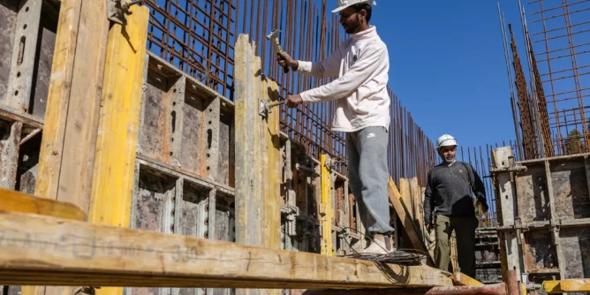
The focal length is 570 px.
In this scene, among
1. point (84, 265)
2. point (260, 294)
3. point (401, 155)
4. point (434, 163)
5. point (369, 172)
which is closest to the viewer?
point (84, 265)

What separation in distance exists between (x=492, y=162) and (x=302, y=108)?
3098 millimetres

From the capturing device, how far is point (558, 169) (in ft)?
27.7

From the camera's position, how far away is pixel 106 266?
144 cm

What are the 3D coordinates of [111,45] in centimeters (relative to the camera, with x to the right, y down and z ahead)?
(-109, -61, 337)

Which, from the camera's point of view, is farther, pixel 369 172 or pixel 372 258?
pixel 369 172

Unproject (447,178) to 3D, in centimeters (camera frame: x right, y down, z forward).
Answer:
(214, 44, 803)

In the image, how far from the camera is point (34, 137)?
12.8ft

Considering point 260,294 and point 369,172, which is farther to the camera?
point 260,294

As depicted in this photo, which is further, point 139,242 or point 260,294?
point 260,294

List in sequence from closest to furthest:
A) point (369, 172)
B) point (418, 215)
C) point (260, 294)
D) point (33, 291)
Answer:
point (33, 291) → point (369, 172) → point (260, 294) → point (418, 215)

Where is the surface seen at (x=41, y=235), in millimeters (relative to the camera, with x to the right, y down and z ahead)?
(-572, 198, 1277)

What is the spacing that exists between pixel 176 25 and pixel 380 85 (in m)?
2.56

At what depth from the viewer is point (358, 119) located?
4.29m

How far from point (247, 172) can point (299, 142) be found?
304cm

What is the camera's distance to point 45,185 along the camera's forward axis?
9.12ft

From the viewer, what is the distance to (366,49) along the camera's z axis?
4.35 m

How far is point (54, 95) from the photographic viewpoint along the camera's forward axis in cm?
286

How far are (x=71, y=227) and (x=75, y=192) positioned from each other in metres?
1.69

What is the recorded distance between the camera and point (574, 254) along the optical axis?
8.06 m

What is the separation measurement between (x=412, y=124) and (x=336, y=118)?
32.7 feet

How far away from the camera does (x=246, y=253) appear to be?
78.2 inches

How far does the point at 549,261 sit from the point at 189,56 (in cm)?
584
